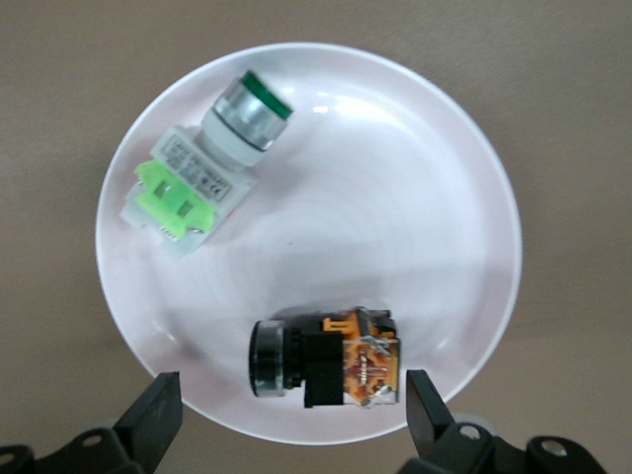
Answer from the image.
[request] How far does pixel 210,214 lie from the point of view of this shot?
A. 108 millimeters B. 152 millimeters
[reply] B.
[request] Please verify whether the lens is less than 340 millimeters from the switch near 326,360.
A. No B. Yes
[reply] B.
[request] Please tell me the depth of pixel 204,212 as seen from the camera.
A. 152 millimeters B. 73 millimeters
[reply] A.
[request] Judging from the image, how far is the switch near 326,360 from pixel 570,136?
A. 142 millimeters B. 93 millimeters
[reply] A.
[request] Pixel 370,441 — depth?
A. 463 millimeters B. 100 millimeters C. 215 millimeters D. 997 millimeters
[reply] C.
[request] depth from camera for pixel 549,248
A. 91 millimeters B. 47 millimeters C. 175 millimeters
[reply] C.
